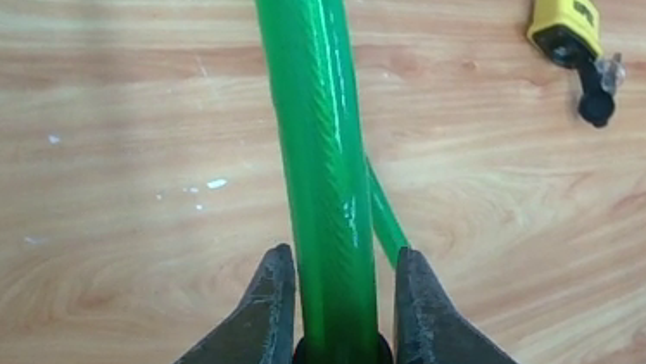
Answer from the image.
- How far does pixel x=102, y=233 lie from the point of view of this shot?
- roughly 299 millimeters
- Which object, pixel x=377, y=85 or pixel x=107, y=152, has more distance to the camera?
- pixel x=377, y=85
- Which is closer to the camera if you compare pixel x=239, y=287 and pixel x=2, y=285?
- pixel x=2, y=285
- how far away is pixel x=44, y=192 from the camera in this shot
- roughly 289 millimeters
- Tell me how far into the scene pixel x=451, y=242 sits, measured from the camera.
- roughly 401 millimeters
